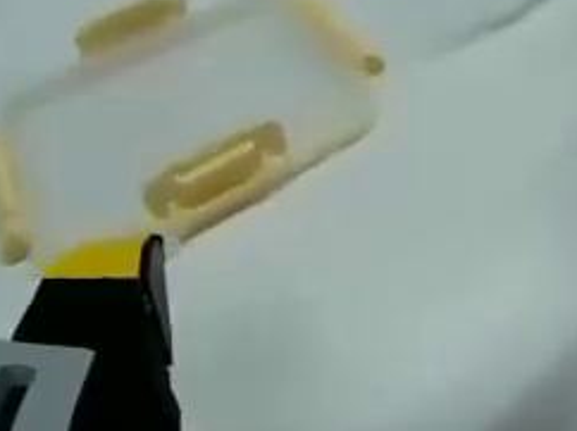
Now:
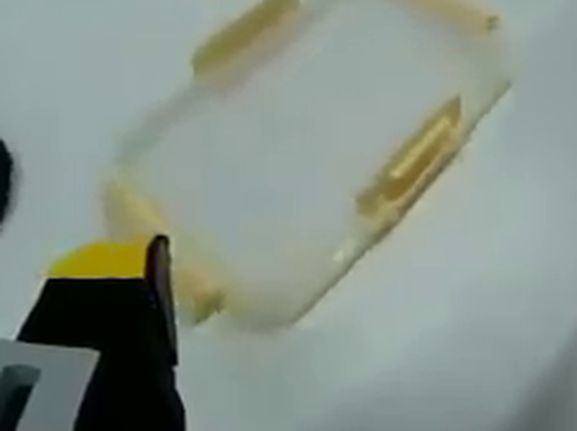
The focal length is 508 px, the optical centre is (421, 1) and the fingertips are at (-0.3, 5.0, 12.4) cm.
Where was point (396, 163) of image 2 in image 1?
[186, 170]
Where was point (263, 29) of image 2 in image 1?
[146, 27]
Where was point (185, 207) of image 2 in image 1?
[46, 167]
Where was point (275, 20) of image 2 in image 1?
[159, 21]
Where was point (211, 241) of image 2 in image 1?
[48, 201]
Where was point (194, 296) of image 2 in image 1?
[8, 236]
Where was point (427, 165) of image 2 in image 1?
[240, 183]
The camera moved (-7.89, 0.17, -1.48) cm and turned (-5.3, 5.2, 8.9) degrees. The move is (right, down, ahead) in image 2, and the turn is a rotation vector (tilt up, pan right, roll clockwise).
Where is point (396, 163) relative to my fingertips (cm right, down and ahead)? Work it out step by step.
Match in image 1: (186, 170)
Lens distortion: too large to triangulate
Estimated depth ≈ 16.8 cm
Right of the camera = (x − centre x) × depth ÷ focal length = (396 − 421) × 16.8 ÷ 508 = -0.8 cm
Down from the camera = (y − centre y) × depth ÷ focal length = (163 − 1) × 16.8 ÷ 508 = 5.4 cm
From the fingertips = (right, down, depth) − fingertips = (-0.8, 5.4, 16.8) − (-0.3, 5.0, 12.4) = (-0.5, 0.4, 4.4) cm
Is that point where the fingertips would close? no
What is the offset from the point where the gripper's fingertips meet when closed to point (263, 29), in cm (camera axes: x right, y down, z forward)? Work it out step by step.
Match in image 1: (146, 27)
Lens distortion: too large to triangulate
Estimated depth ≈ 22.8 cm
Right of the camera ≈ -7.3 cm
Down from the camera ≈ 1.3 cm
From the fingertips = (right, down, depth) − fingertips = (-7.3, 1.3, 22.8) − (-0.3, 5.0, 12.4) = (-7.0, -3.7, 10.4) cm
Is that point where the fingertips would close? no
